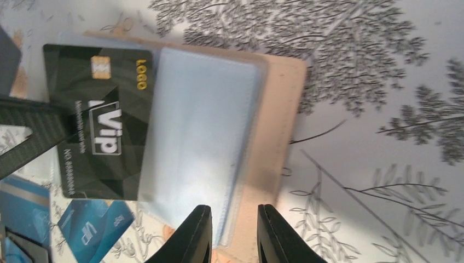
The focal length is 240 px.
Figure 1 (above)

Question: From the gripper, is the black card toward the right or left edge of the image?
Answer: left

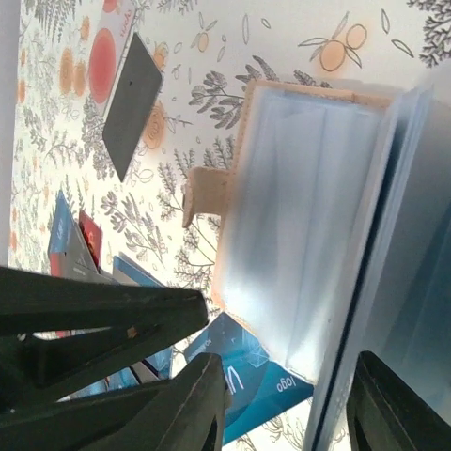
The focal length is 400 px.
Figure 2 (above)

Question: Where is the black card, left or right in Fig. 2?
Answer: left

